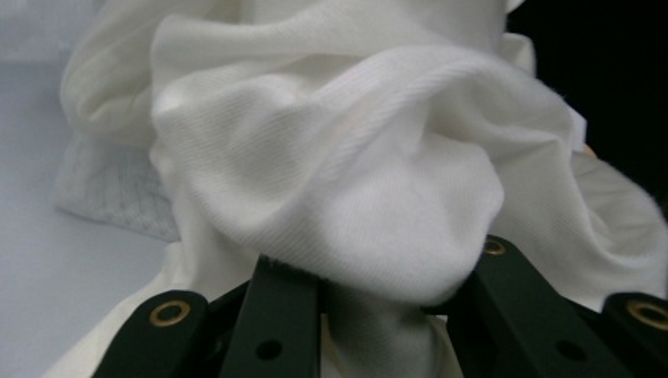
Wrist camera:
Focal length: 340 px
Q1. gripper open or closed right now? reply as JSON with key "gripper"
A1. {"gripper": "open"}

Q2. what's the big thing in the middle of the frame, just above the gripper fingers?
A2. It's a bunched-up piece of white ribbed fabric.

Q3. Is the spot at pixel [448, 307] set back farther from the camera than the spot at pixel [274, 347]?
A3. yes

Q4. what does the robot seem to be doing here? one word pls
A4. Grasping

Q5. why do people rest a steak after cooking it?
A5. Resting lets the juices settle so less runs out when it's cut.

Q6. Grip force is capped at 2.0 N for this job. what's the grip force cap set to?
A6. 2.0 N

